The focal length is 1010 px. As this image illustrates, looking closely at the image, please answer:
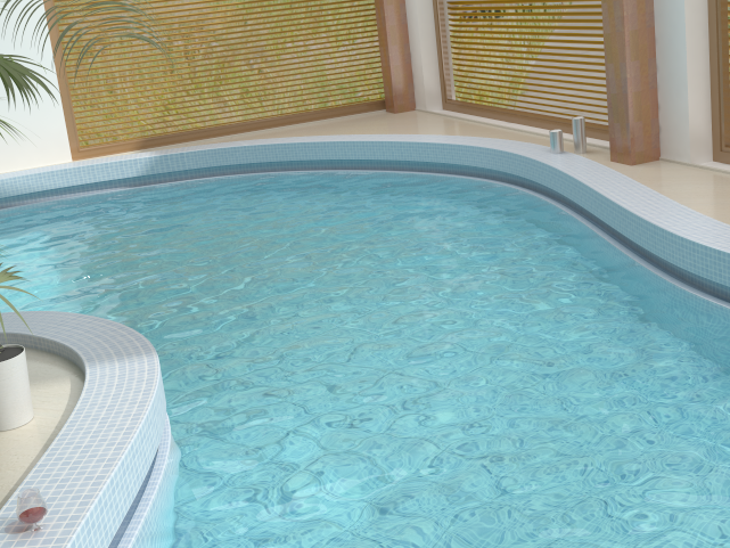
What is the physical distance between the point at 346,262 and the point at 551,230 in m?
1.59

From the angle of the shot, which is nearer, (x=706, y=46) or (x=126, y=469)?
(x=126, y=469)

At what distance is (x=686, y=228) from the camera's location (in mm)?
6130

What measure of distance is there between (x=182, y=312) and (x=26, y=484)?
2.95m

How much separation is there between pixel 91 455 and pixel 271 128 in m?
9.10

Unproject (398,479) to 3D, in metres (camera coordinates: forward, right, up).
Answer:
(4.28, 0.14, -0.85)

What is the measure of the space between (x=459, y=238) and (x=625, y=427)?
343cm

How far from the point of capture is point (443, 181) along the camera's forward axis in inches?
386

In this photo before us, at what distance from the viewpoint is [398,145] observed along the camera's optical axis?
10.4 metres

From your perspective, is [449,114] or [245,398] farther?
[449,114]

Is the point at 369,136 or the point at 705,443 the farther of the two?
the point at 369,136

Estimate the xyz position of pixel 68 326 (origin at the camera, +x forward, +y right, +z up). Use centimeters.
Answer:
(566, -164, -29)

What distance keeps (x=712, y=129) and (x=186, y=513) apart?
5.67 meters

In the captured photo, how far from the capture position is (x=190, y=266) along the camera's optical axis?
7.87 metres

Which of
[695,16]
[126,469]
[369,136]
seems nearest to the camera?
[126,469]

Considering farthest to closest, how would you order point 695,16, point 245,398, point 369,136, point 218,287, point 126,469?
point 369,136, point 695,16, point 218,287, point 245,398, point 126,469

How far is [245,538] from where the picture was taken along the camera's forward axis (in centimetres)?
398

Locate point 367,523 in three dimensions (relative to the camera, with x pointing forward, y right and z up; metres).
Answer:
(3.98, 0.01, -0.96)

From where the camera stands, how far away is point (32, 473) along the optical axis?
396 centimetres

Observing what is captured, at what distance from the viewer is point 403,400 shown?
5.03 m

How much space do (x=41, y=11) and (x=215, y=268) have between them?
17.3 feet

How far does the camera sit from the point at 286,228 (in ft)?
28.5

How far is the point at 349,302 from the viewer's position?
259 inches
